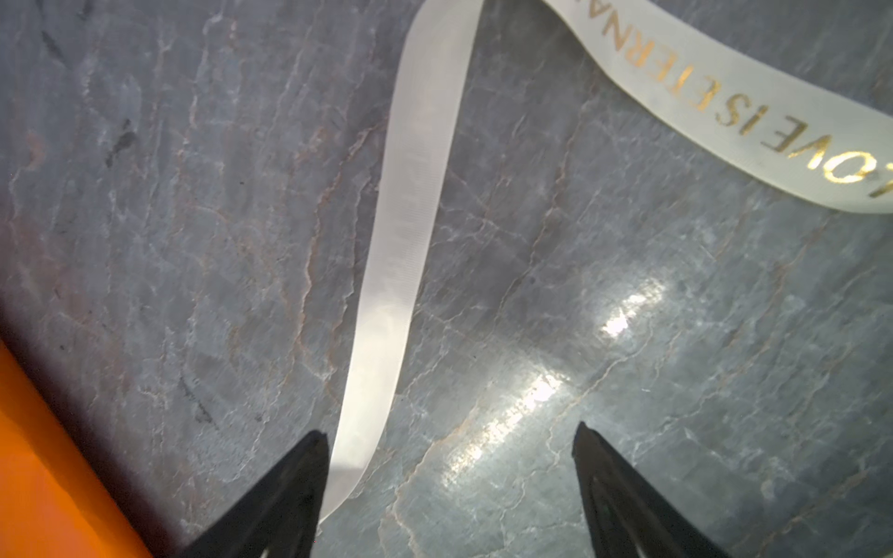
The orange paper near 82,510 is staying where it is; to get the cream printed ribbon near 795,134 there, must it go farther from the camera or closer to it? farther
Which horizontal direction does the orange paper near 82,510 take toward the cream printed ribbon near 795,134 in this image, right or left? right
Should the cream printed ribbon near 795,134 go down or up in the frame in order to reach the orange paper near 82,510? down
